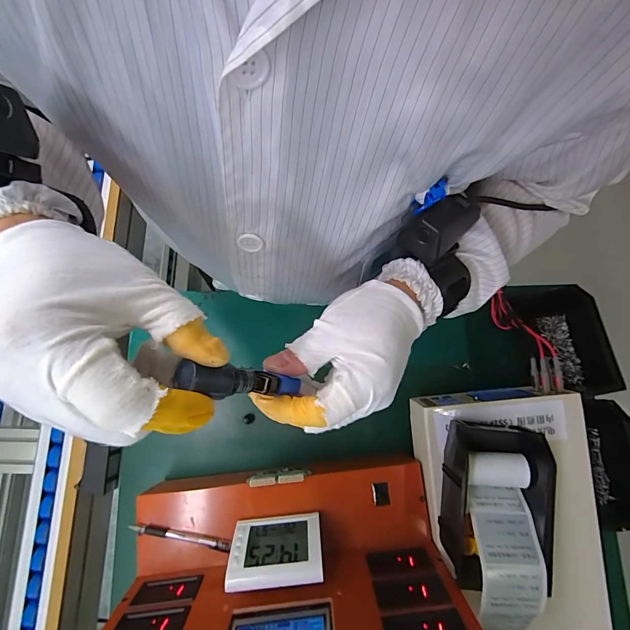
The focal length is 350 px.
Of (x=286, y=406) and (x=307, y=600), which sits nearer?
(x=286, y=406)

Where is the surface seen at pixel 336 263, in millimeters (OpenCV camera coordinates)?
(19, -44, 299)

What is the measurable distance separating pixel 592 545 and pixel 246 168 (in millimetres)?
615

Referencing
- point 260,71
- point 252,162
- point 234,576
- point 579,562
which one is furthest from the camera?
point 579,562

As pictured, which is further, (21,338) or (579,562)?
(579,562)

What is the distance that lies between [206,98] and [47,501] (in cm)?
67.4

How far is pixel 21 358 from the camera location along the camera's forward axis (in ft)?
0.424

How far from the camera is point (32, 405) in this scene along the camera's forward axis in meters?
0.139

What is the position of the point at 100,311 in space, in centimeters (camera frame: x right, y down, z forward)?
(-9.0, -0.2, 14.8)

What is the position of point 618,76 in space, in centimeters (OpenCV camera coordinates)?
(13.4, -10.6, 15.6)

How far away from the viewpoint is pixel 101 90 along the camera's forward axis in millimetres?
193

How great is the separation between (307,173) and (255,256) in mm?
93

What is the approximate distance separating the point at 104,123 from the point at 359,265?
0.202 m

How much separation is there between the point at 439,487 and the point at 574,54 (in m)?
0.468

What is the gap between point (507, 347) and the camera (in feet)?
1.964

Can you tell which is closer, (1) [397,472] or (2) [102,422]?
(2) [102,422]

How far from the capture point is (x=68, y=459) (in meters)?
0.557

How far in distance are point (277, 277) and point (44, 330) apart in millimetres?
204

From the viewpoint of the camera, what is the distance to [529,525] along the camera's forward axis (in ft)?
1.350

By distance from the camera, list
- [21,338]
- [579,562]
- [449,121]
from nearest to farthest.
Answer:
1. [21,338]
2. [449,121]
3. [579,562]

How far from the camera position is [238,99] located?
18.2 cm

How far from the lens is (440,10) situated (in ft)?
0.537

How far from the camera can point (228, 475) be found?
536mm
